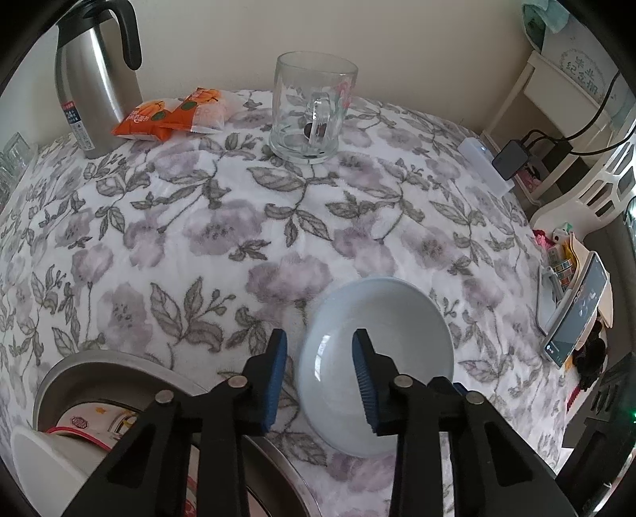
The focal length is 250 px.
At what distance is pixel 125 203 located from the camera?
0.203 m

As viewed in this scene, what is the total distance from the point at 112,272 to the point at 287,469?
0.224 meters

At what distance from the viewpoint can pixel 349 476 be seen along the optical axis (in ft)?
0.477

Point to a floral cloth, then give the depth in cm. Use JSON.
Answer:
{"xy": [223, 222], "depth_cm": 21.3}

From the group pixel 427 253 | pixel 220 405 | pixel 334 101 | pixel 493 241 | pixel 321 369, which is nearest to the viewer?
pixel 220 405

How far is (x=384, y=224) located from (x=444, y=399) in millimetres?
189

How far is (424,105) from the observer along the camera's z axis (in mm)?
378

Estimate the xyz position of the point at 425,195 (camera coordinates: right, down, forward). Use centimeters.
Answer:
(13.2, -9.5, 26.8)

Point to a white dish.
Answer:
[43,457]

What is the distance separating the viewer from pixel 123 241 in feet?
0.617

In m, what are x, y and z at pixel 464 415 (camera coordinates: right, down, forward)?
(0.050, 0.048, 0.061)

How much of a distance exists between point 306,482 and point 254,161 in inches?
12.29

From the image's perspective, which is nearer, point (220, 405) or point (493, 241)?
point (220, 405)

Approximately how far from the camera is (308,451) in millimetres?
151

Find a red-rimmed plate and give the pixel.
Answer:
(85,428)

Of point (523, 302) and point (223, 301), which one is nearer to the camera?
point (223, 301)

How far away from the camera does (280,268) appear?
20.5 cm

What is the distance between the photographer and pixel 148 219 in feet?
0.660

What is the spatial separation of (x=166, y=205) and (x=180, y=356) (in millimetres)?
151

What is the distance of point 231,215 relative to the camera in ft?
0.711
